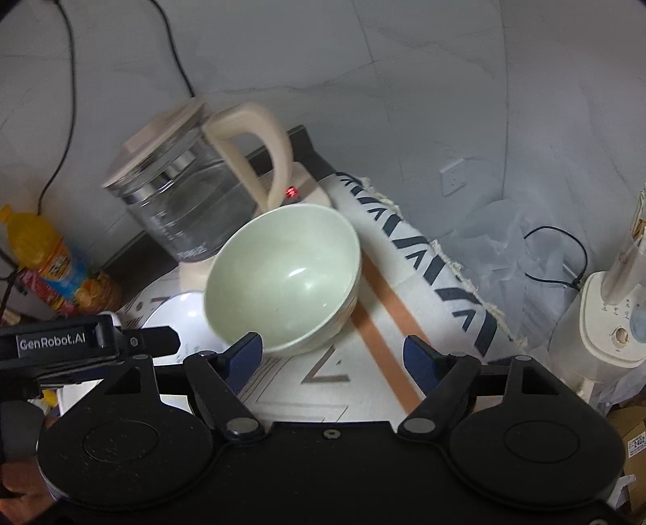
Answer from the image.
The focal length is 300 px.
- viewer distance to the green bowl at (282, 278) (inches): 13.2
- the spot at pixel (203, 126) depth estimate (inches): 9.9
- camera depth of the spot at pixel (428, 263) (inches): 11.3
